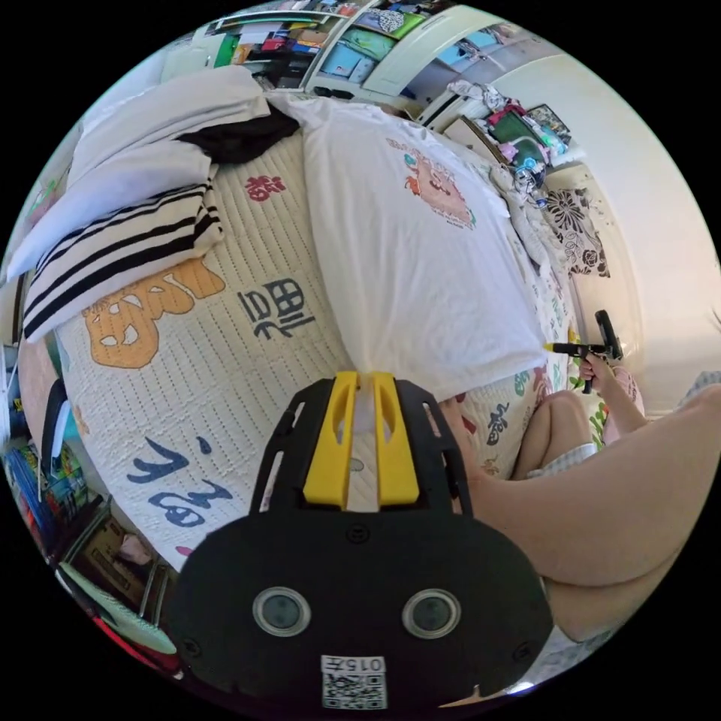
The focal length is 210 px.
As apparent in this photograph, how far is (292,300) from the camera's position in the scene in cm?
24.3

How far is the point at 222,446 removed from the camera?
0.193 metres

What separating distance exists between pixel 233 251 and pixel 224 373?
150 mm

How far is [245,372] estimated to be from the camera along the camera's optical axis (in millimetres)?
208

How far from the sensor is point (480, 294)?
41.5 centimetres

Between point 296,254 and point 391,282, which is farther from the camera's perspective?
point 391,282

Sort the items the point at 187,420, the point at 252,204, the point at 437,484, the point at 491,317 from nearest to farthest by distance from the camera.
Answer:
the point at 437,484 → the point at 187,420 → the point at 252,204 → the point at 491,317

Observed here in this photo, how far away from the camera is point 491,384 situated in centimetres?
41.8

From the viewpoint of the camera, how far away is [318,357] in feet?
0.824

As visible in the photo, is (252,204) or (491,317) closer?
(252,204)

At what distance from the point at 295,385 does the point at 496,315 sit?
0.477 m

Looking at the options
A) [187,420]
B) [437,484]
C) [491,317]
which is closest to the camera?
[437,484]

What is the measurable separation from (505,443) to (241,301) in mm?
619

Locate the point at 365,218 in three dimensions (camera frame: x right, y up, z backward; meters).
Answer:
(0.002, 0.237, -0.286)

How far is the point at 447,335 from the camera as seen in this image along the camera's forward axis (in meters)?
0.355

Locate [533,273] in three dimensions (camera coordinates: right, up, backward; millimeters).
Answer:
(733, 405, -680)

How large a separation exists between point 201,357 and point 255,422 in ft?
0.308

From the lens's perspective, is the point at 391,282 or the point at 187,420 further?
the point at 391,282

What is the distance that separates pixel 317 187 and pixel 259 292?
20.2cm

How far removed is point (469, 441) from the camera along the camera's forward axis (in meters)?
0.387

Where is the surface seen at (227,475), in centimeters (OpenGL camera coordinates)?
(-15.3, -12.0, -18.9)

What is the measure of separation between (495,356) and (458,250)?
251 millimetres

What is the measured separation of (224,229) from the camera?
201 millimetres
